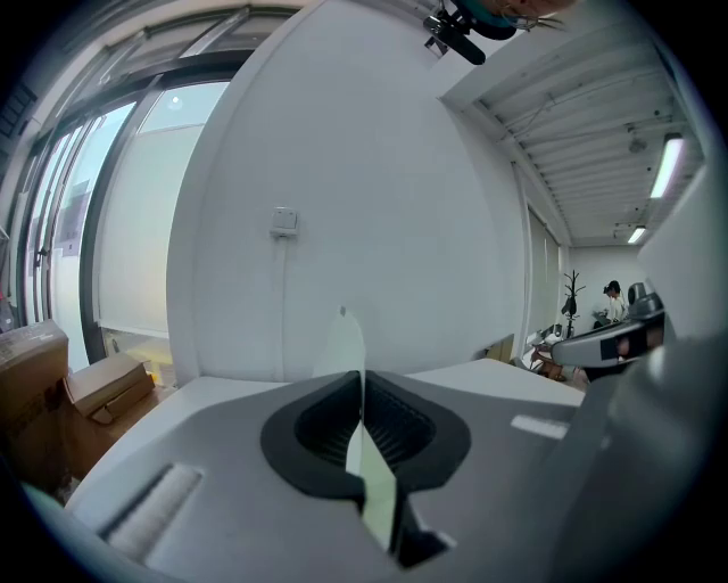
The white wall at pixel <340, 171> has a depth from the camera of 54.9 cm.
The 3D distance between the surface at <250, 288> and the white wall at pixel <340, 171> comes to 50.5 cm.
Of the surface at <250, 288> and the surface at <503, 321>, the one sitting further away is the surface at <503, 321>.
